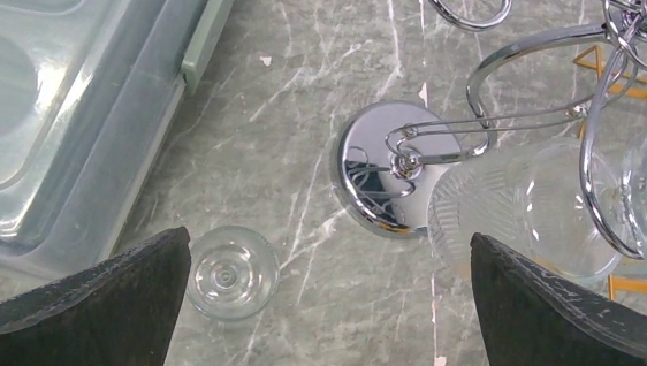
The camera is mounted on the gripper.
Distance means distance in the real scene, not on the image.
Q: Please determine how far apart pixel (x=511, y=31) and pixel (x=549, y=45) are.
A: 38.4 cm
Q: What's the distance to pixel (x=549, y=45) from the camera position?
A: 26.1 cm
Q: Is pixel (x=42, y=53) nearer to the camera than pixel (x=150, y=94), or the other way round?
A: pixel (x=42, y=53)
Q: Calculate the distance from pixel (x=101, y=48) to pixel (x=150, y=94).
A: 6.6 cm
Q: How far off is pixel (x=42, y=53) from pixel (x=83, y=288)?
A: 20.8 cm
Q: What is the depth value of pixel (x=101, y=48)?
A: 27.7 cm
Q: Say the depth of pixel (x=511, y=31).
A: 60.8 cm
